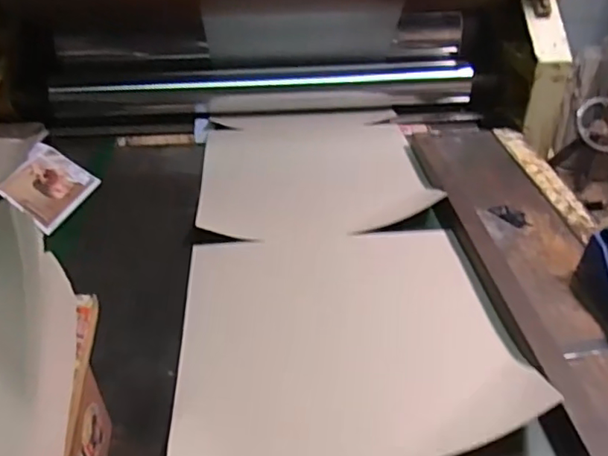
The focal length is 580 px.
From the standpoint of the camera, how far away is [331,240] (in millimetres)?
1020

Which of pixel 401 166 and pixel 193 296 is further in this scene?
pixel 401 166

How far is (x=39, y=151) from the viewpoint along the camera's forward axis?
43.10 inches

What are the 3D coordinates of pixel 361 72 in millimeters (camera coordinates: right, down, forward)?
(151, -407, 1516)

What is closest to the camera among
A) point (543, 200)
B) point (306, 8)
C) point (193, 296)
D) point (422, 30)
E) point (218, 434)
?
point (218, 434)

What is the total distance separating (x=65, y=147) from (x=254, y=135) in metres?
0.408

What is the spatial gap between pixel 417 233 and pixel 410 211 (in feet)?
0.161

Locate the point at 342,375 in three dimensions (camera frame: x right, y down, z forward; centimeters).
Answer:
(5.3, 20.3, 80.0)

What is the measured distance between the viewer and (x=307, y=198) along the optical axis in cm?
111.8

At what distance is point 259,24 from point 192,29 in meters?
0.269

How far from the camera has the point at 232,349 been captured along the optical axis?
31.88 inches

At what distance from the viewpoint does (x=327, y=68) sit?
1.507 m

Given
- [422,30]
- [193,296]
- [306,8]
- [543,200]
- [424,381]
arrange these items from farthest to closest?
[422,30] > [306,8] > [543,200] > [193,296] > [424,381]

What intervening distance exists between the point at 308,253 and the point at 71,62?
2.667 ft

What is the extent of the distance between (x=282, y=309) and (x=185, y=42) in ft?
3.031

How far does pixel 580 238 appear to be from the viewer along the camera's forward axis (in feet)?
3.264

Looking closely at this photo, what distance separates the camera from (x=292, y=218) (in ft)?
3.499

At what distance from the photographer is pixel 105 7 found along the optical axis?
1396 millimetres

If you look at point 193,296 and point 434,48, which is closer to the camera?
point 193,296

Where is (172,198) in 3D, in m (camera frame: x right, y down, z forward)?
(-0.245, -0.055, 1.085)

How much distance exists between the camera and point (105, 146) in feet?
4.205

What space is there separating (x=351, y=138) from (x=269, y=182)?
0.877 ft

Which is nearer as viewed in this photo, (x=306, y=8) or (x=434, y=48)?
(x=306, y=8)
